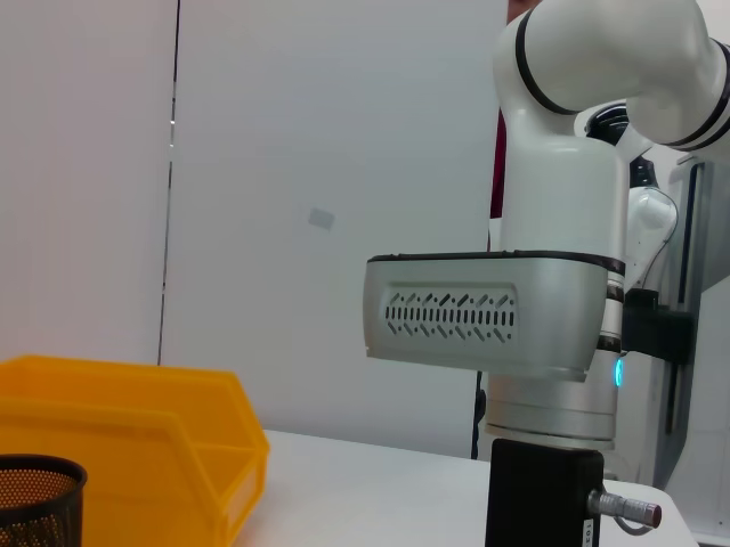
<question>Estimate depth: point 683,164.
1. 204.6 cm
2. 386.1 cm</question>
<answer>1. 204.6 cm</answer>
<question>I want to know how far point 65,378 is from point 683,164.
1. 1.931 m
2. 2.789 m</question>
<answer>1. 1.931 m</answer>
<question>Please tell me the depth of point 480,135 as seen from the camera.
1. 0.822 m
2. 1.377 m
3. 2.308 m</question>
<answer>1. 0.822 m</answer>
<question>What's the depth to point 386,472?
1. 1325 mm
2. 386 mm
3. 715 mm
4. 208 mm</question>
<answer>3. 715 mm</answer>
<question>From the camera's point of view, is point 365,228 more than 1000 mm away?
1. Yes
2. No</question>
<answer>2. No</answer>
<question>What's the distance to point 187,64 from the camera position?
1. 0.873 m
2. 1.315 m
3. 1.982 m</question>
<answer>1. 0.873 m</answer>
